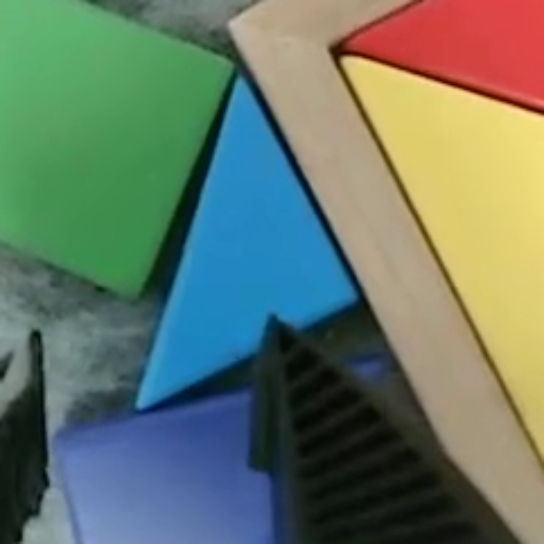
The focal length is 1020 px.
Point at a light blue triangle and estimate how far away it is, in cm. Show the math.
Pixel: (247, 240)
Edge pixels: (183, 240), (356, 294)
Size in the image = sqrt((356 - 183)^2 + (294 - 240)^2) = 181 px
Physical size ≈ 2.5 cm
Distance = focal length * physical size / size in the image = 1020 * 2.5 / 181 = 14.1 cm
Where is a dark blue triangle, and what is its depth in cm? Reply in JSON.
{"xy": [168, 540], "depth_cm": 14.0}
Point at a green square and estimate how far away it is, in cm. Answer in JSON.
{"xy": [73, 132], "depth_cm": 14.2}
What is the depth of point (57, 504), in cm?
15.2
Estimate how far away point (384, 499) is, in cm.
9.7
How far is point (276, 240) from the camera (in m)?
0.14
